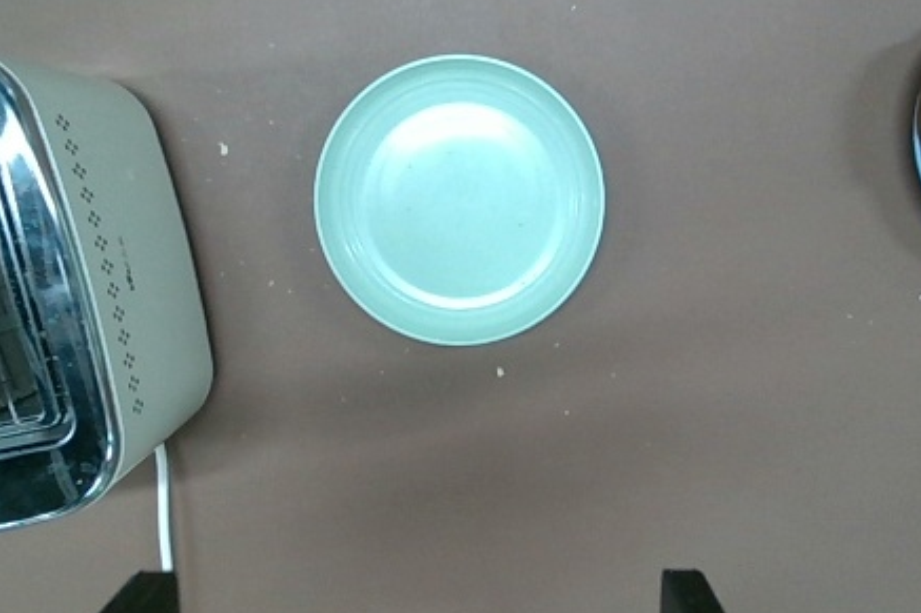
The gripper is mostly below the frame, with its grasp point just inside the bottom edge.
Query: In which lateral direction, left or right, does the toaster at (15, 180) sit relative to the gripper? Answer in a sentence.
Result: For alignment with the toaster at (15, 180), the direction of travel is left.
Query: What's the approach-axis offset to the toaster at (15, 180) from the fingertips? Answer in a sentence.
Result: Ignoring sideways offset, the toaster at (15, 180) is ahead of the fingertips along the gripper's axis by 244 millimetres.
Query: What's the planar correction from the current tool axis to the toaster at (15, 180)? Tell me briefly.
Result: The gripper should go 216 millimetres left and 90 millimetres up.
